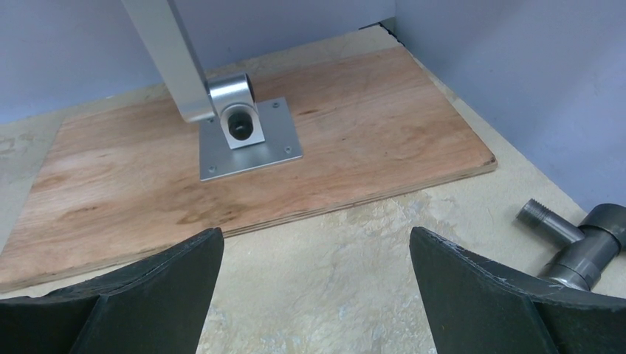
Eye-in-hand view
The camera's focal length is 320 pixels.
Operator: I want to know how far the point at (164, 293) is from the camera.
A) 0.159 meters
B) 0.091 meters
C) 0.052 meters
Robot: B
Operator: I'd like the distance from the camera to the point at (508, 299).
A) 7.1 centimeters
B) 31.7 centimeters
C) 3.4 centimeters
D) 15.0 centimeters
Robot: A
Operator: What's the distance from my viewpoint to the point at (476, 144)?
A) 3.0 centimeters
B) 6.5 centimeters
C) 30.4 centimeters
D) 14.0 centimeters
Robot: C
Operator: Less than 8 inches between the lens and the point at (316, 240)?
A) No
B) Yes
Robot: A
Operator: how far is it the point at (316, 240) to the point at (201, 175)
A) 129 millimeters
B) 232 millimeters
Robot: A
